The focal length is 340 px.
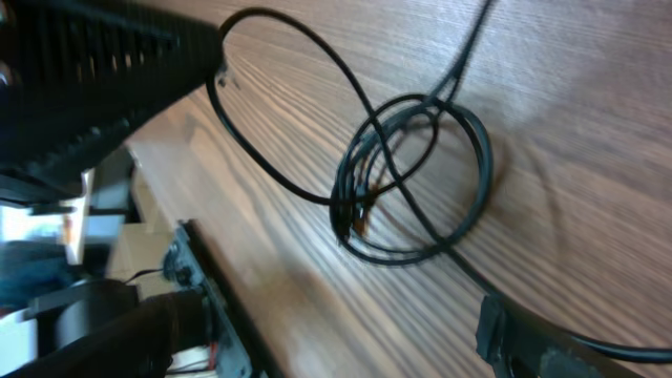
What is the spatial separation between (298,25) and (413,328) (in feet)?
0.872

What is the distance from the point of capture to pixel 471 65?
0.639 ft

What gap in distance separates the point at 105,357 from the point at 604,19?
217 mm

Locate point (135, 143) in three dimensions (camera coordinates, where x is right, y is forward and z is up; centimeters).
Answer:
(-39.4, 67.8, 9.0)

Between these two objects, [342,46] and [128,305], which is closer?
[342,46]

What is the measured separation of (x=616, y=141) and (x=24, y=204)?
0.251 metres

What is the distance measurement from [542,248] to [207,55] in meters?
0.173

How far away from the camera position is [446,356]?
20.1cm

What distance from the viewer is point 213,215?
1.384ft

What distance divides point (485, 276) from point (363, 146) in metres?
0.116

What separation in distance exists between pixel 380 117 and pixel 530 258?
0.129 metres

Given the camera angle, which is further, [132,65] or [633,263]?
[633,263]

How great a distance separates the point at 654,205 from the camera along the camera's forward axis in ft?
0.456

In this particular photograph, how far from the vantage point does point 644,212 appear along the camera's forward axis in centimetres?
14.1

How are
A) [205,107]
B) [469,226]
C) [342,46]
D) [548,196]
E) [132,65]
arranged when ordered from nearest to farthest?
[132,65], [548,196], [469,226], [342,46], [205,107]

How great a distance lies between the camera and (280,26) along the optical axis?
1.083ft

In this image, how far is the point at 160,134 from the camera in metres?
0.574

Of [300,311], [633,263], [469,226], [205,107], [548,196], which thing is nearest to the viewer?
[633,263]

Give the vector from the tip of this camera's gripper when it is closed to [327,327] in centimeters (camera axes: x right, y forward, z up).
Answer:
(-0.4, 18.0, -7.7)

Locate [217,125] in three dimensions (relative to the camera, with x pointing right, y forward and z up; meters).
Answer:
(-0.142, 0.420, 0.078)

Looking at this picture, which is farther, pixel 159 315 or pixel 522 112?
pixel 522 112

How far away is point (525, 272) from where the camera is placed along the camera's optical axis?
17.2 centimetres

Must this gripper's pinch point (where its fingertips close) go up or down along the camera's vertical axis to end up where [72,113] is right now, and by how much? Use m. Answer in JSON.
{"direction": "up", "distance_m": 0.057}

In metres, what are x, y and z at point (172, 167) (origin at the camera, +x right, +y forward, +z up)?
(-0.248, 0.526, 0.032)

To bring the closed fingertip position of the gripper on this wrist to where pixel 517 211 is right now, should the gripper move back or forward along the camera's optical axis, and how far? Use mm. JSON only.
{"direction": "forward", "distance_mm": 81}

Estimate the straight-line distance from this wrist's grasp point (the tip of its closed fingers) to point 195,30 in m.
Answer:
0.103

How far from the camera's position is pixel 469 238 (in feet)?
0.634
